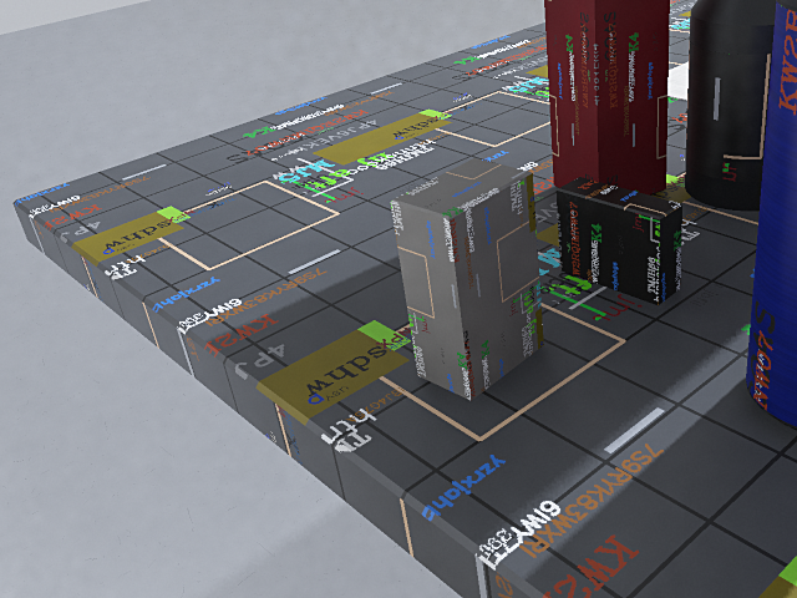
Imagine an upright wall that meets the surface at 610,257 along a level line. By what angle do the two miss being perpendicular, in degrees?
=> 90 deg.
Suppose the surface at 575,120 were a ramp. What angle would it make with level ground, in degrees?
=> 90 deg.
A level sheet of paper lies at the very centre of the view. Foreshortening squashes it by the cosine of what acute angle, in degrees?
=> 60 deg.
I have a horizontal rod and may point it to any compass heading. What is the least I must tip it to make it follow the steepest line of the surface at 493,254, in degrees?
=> 90 deg.
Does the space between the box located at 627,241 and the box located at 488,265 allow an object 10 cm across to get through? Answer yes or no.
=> No.
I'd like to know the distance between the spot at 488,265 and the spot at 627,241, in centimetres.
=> 8 cm.
